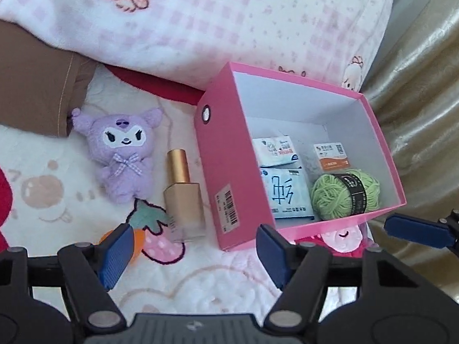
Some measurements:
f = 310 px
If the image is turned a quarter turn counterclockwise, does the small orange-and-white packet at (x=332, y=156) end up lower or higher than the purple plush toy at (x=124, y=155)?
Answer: Higher.
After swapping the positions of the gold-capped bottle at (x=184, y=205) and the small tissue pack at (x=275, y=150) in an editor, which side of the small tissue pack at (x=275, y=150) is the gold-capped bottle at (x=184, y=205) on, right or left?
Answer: Right.
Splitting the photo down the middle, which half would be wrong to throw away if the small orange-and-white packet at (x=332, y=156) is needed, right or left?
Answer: Right.
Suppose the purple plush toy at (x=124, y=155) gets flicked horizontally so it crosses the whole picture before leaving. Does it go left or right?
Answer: Right.
